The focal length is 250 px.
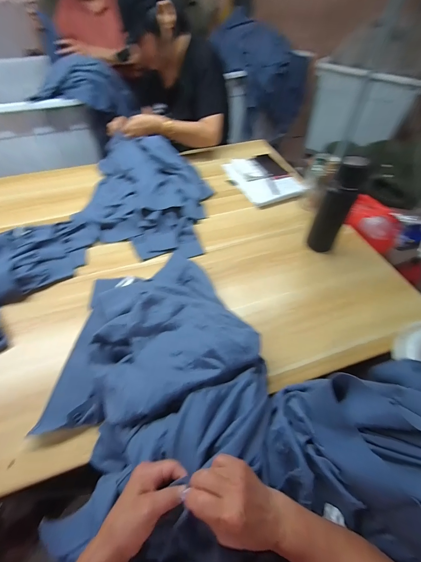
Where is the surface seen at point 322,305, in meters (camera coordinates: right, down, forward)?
(0.259, 0.056, 0.591)

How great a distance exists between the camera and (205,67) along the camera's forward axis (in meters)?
0.918

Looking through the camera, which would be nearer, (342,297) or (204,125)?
(342,297)

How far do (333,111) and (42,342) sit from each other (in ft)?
6.969

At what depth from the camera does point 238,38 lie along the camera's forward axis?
163.1cm

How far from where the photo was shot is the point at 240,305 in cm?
61.4

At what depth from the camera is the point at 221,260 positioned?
709 millimetres

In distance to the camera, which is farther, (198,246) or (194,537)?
(198,246)

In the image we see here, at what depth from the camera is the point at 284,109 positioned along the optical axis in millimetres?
1998

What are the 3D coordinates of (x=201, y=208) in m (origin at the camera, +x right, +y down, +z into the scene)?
(-0.029, -0.229, 0.805)

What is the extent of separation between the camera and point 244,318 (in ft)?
1.913

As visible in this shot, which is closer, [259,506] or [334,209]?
[259,506]

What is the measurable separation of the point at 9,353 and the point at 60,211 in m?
0.564

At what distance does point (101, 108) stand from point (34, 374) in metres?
1.224

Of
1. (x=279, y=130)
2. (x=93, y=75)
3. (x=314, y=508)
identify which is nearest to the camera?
(x=314, y=508)

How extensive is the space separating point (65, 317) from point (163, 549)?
1.521 feet

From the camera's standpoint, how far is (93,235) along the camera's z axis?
28.66 inches

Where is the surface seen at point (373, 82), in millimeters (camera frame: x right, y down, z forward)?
(980, -1196, 1533)

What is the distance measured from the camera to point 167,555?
301 millimetres

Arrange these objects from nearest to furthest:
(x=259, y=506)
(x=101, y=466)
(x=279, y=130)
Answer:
(x=259, y=506) < (x=101, y=466) < (x=279, y=130)

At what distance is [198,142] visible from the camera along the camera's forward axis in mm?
963

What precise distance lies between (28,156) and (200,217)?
1.170 metres

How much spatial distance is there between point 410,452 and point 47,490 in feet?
3.532
